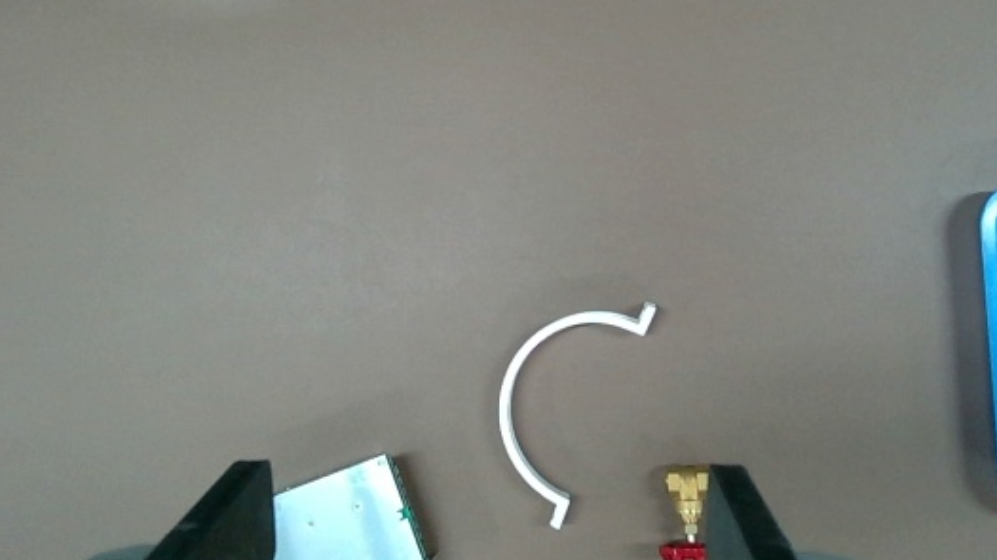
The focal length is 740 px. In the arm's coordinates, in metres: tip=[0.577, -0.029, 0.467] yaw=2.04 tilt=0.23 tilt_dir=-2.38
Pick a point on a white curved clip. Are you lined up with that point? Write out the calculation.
White curved clip: at (599, 317)
Spot straight below the gripper: (564, 372)
Gap right in the image ≈ 0.030 m
Gap up in the image ≈ 0.045 m
Image right, in the arm's axes = (cos(yaw), sin(yaw)) = (cos(2.04), sin(2.04)) = (-0.452, 0.892)
Image up, in the arm's axes = (-sin(yaw), cos(yaw)) = (-0.892, -0.452)
Move = gap right × image right + gap up × image up = 0.030 × (-0.452, 0.892) + 0.045 × (-0.892, -0.452) = (-0.054, 0.006) m
Target = tip + move = (0.577, -0.029) + (-0.054, 0.006) = (0.523, -0.023) m
Length of the move = √((-0.054)² + 0.006²) = 0.054 m
Lined up (within 0.02 m)? 0.054 ≥ 0.02, so no
